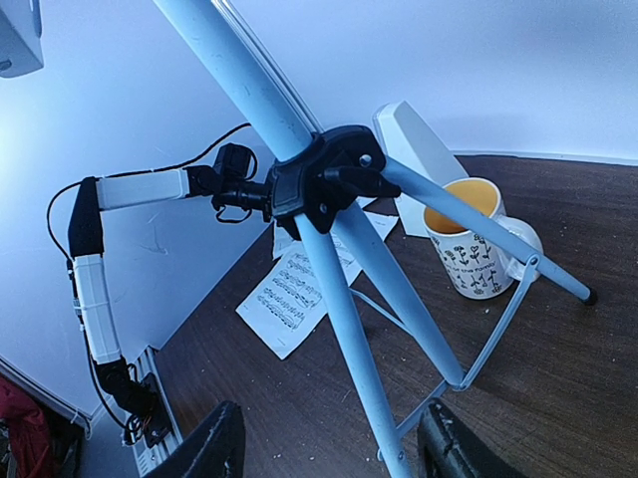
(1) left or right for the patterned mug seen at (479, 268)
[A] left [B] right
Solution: [B] right
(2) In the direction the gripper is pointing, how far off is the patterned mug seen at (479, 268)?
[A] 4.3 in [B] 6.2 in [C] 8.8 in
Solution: [C] 8.8 in
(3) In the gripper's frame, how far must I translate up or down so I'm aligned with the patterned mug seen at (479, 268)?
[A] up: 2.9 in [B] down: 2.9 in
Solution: [B] down: 2.9 in
